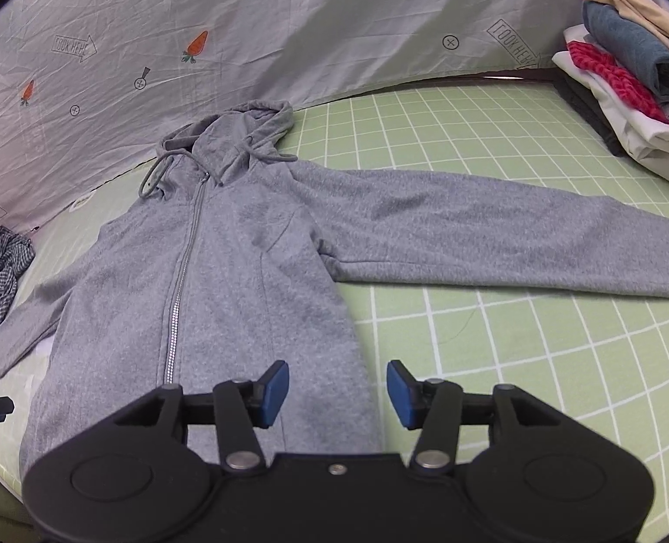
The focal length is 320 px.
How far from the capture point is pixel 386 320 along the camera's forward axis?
222 mm

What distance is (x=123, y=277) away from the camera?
0.302m

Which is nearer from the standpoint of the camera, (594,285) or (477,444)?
(477,444)

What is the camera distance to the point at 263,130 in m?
0.414

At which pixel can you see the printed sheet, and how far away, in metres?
(290,42), 0.447 metres

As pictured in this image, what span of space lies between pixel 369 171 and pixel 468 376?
0.229 meters

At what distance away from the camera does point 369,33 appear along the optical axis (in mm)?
429

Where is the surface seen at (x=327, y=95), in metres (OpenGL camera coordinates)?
(-0.014, 0.305, -0.504)

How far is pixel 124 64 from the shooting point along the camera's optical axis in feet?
1.445

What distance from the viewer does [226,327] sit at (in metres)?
0.230

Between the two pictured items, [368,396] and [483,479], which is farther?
[368,396]

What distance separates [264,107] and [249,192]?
27.1 centimetres

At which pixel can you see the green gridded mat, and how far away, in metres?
[486,359], 0.186 metres

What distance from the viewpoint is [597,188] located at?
0.260 metres

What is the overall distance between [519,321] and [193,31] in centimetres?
64.7

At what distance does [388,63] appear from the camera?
45.5 centimetres

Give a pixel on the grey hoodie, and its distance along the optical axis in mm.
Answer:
[230,290], 246 mm

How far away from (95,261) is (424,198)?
388 millimetres

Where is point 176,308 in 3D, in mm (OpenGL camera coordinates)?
(-132, -29, -247)

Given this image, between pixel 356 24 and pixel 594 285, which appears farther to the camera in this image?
pixel 356 24
